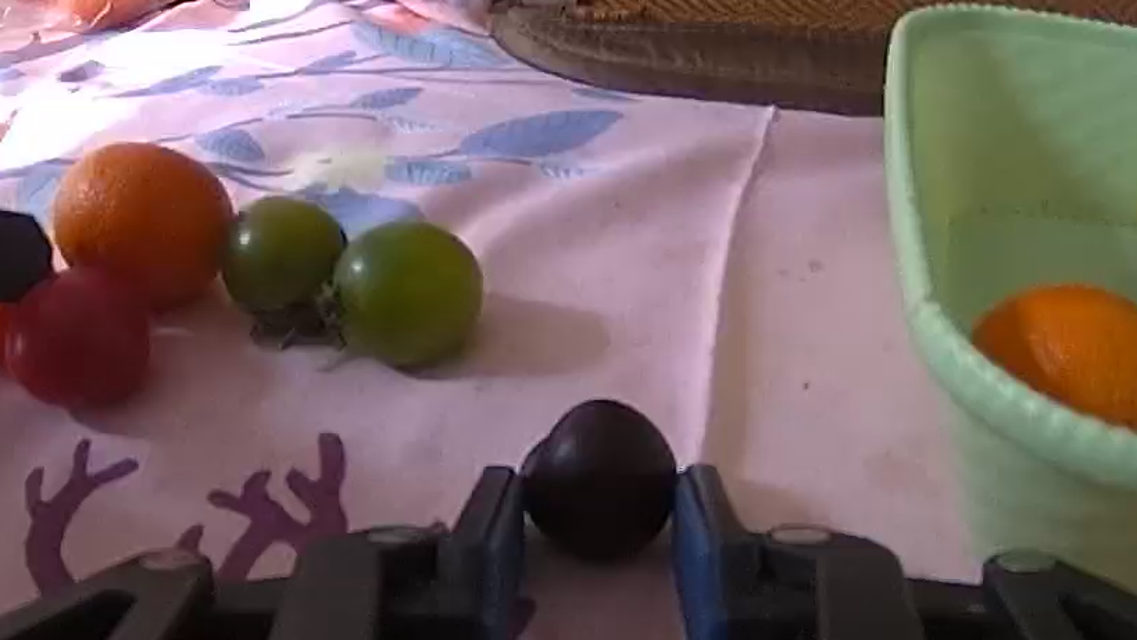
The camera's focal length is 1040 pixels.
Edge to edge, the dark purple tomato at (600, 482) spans 2 cm.
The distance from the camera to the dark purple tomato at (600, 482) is 13 cm.
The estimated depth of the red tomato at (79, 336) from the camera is 18 cm.
